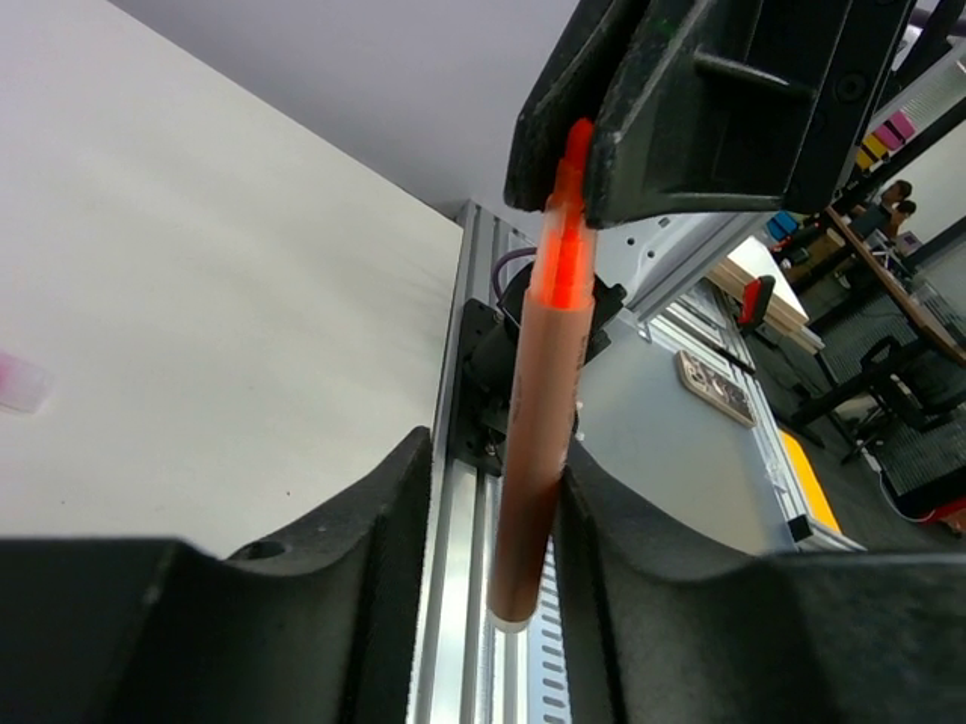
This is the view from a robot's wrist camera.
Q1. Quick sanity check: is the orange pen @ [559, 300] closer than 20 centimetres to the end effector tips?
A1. yes

